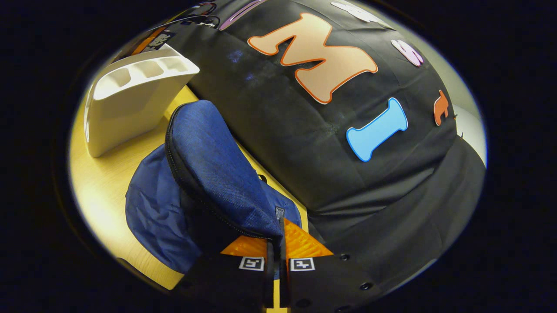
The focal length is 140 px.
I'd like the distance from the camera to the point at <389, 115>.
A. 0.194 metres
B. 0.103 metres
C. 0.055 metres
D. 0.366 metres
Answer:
D. 0.366 metres
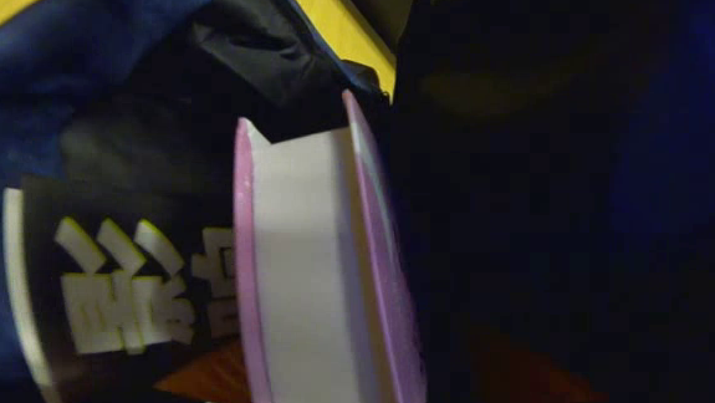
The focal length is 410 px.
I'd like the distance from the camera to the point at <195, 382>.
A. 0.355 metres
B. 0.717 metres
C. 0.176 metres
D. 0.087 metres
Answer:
D. 0.087 metres
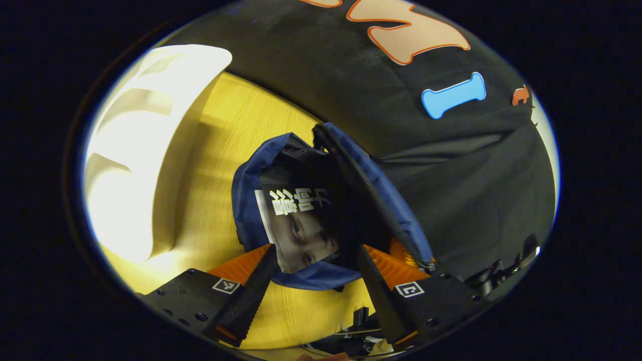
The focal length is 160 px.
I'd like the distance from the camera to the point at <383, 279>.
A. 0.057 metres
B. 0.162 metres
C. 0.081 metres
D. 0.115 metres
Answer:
C. 0.081 metres
